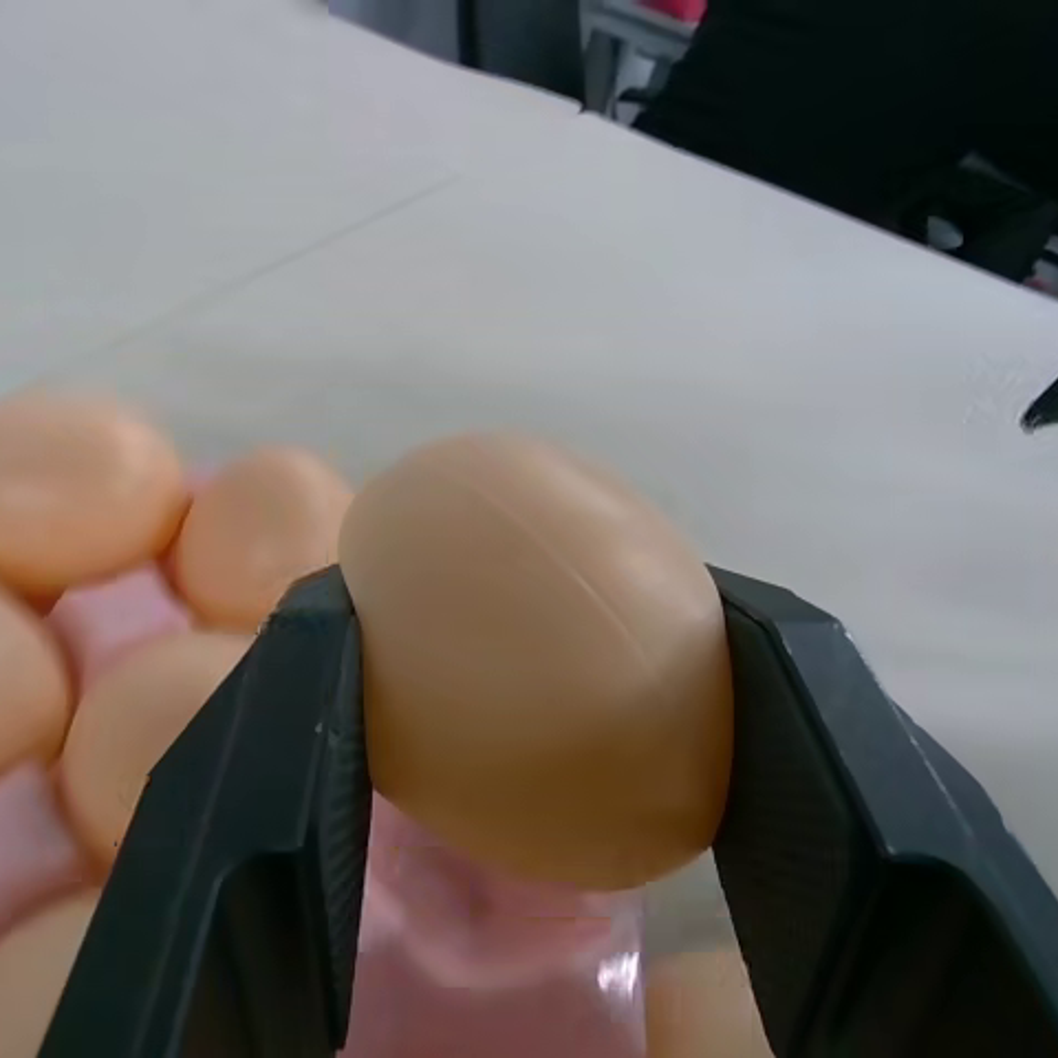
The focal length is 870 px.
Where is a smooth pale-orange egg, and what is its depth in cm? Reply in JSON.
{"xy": [549, 693], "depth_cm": 7.6}
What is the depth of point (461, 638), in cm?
7.9
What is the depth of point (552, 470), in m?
0.087
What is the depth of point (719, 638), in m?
0.081
